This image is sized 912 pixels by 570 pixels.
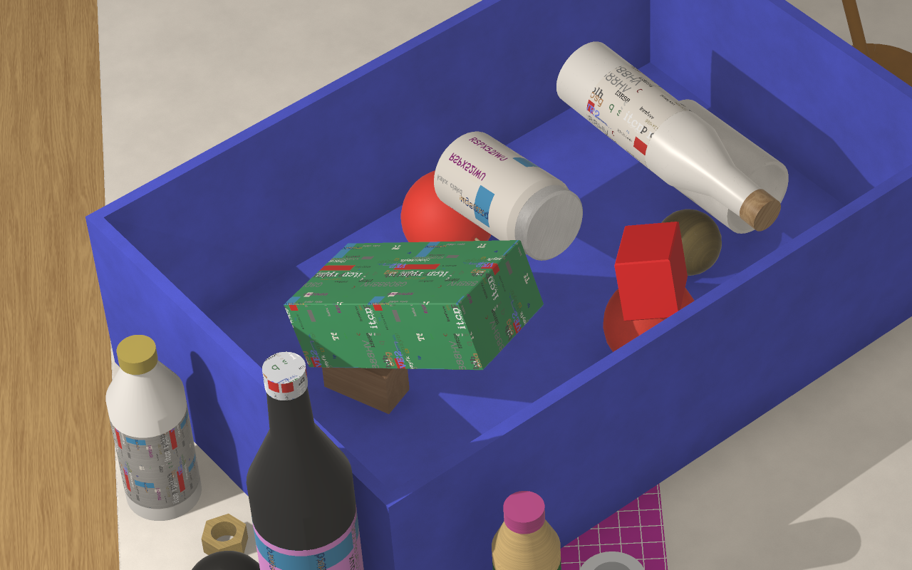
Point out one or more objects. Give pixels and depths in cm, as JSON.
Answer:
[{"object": "nut", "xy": [221, 529], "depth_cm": 213.9}, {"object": "jar", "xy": [508, 195], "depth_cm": 218.6}]

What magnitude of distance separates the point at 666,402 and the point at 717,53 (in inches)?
17.39

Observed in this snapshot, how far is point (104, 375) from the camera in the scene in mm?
3314

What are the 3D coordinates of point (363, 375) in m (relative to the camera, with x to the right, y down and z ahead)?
(-0.076, 0.074, 2.204)

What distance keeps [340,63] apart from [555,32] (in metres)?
0.24

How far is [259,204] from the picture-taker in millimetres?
2273

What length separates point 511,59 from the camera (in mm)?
2381

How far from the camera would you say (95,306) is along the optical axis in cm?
340.0

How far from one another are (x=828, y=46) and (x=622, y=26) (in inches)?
9.83

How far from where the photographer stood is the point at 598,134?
244.9 centimetres

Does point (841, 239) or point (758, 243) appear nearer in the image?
point (841, 239)

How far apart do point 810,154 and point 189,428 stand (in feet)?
2.03

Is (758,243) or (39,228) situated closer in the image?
(758,243)

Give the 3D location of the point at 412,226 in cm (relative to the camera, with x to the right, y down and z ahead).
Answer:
(-3.7, -5.0, 229.9)

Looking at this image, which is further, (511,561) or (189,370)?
(189,370)

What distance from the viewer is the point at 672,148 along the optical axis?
2.23 metres

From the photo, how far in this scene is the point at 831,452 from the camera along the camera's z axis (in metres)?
2.17

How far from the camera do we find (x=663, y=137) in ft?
7.32
